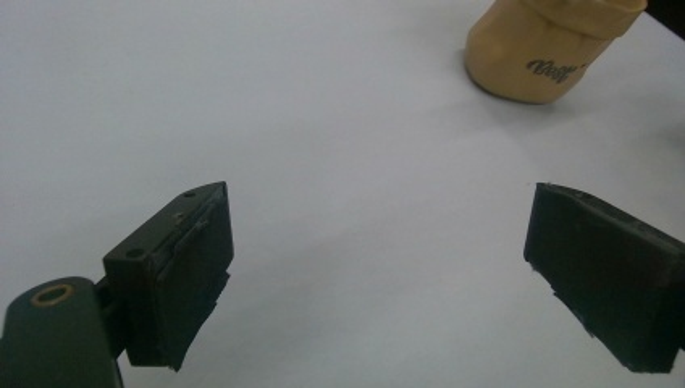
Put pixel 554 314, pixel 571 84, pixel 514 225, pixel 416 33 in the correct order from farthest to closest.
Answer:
pixel 416 33 > pixel 571 84 > pixel 514 225 > pixel 554 314

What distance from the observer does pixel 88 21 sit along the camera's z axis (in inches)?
8.07

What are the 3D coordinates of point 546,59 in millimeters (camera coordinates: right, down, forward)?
(132, -87, 225)

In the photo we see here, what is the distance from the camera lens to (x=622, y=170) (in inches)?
9.73

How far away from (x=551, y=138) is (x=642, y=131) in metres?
0.101

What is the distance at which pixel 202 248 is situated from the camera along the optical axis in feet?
0.257

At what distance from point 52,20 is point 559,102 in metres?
0.348

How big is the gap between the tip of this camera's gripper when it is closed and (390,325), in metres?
0.066

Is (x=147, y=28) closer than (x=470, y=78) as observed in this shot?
Yes

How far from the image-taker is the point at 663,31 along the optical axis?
1.363ft

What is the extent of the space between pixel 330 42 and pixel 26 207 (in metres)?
0.196

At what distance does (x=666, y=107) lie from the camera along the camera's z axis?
1.034 ft

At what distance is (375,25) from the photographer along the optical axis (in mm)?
275

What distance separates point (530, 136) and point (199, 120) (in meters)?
0.215

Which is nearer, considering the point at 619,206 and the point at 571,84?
the point at 619,206

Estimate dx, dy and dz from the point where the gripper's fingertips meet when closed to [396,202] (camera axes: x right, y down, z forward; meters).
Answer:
(0.018, 0.003, 0.073)

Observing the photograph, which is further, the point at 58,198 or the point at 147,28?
the point at 147,28

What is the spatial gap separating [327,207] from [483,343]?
0.094 meters

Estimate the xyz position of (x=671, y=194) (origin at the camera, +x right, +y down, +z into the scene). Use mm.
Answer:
(231, 0, 245)

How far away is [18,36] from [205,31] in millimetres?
96

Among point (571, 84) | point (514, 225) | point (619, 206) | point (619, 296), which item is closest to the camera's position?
point (619, 296)

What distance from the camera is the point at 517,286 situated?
0.571 ft

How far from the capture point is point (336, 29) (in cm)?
26.0

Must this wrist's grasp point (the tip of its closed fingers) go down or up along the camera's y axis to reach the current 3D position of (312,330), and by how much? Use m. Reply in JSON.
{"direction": "down", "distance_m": 0.053}

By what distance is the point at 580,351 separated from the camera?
16.2 cm

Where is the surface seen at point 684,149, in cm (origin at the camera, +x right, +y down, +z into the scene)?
(27.6, -3.6, 28.2)

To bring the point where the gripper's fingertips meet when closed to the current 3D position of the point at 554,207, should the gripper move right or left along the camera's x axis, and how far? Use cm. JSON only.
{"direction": "right", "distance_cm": 4.3}
